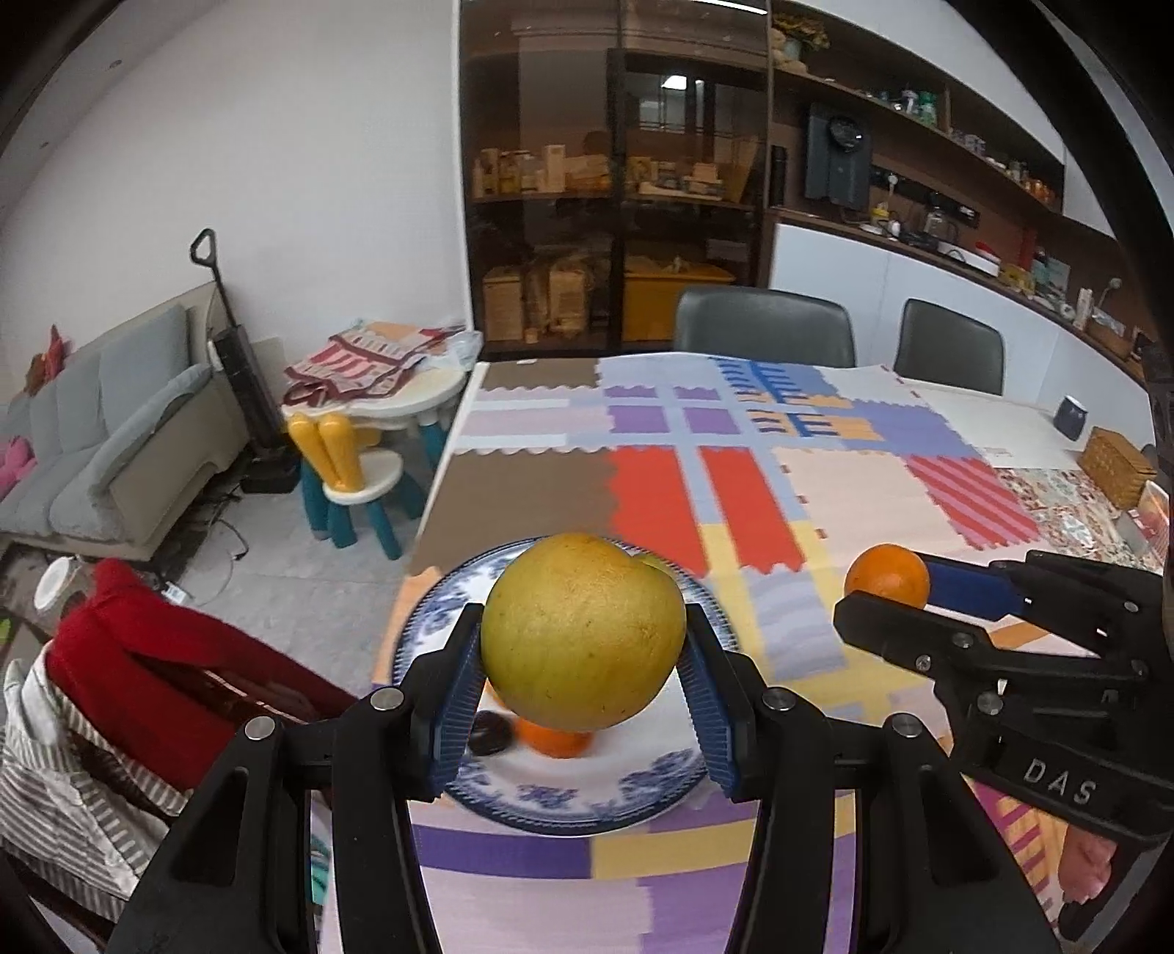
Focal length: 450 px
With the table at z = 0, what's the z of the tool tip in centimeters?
Around 14.7 cm

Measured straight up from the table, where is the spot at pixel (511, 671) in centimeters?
Around 17.1 cm

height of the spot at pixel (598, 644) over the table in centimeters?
Around 17.9 cm

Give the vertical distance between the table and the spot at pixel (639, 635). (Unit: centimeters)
Around 17.8 cm

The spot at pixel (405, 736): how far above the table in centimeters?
Around 17.9 cm

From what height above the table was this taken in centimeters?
Around 25.6 cm

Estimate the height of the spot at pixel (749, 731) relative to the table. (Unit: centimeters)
Around 18.1 cm

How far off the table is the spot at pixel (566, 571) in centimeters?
Around 18.6 cm

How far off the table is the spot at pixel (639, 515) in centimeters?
Around 0.0 cm

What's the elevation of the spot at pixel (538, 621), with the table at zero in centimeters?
Around 18.1 cm

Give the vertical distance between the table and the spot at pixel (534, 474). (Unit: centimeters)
Around 0.0 cm

